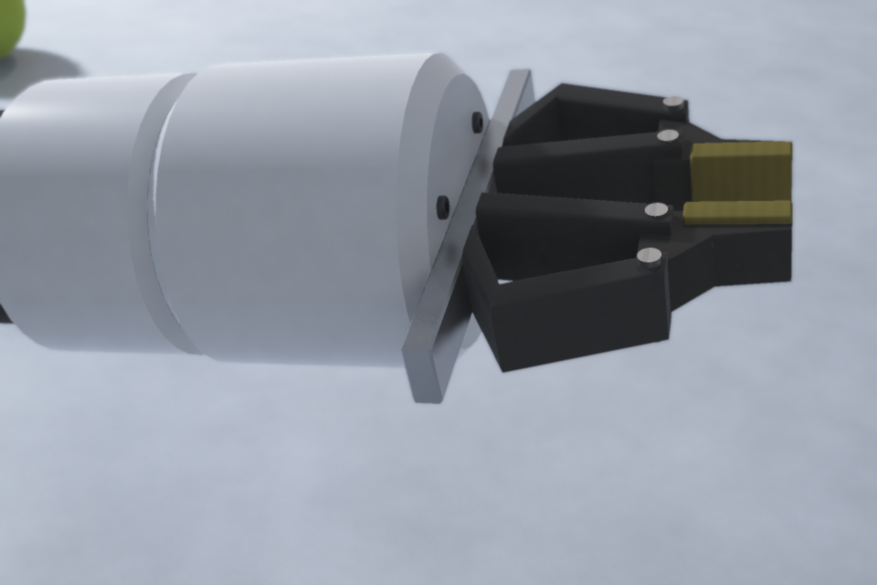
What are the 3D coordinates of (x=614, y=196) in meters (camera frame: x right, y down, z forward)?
(0.039, -0.021, 0.252)

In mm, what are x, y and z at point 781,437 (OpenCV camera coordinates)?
(136, 57, 450)

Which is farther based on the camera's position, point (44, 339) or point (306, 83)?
point (44, 339)

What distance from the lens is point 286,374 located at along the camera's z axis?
0.478m

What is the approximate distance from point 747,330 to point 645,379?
6.4 centimetres

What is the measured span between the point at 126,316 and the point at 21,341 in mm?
267

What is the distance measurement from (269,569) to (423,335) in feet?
0.670

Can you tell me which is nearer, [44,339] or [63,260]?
[63,260]

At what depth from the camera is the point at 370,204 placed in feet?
0.730

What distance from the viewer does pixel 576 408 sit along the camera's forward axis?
1.519 ft

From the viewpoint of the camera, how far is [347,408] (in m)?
0.460

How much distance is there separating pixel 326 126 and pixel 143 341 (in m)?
0.070

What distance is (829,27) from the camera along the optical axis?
0.835 meters

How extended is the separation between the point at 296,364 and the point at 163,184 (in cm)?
5.1

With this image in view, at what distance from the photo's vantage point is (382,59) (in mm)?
243

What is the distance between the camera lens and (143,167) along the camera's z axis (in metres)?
0.242

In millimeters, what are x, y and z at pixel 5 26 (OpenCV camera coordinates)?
(-274, -168, 719)

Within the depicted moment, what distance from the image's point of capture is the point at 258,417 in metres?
0.454

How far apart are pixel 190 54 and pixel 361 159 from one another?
1.908 ft

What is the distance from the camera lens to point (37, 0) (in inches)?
33.50
